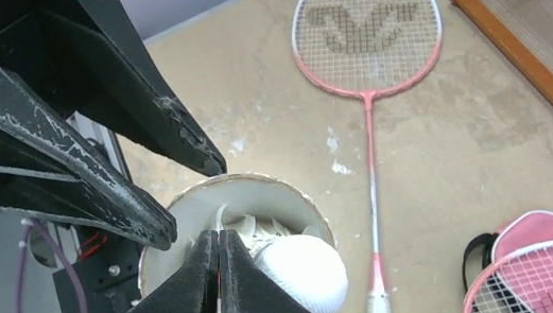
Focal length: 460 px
How much farther the point at (360, 177) is than the point at (88, 150) from the camera: 0.44 m.
The point at (88, 150) and the point at (380, 137) sit about 0.50 m from each other.
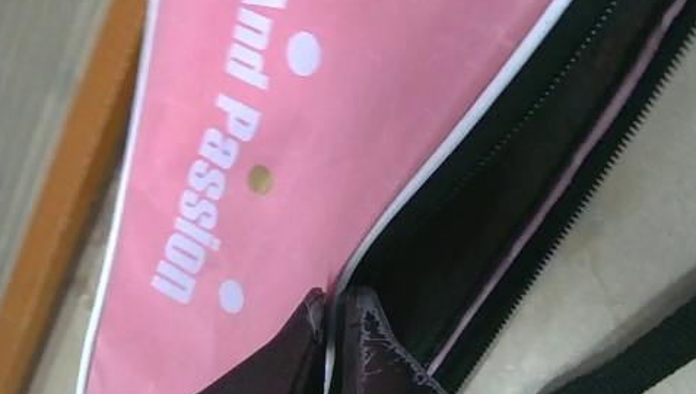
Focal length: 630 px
How much farther the point at (82, 94) is than the point at (159, 129) from the camera: 0.04 m.
The point at (466, 63) and the point at (384, 80) sit about 0.02 m from each other.
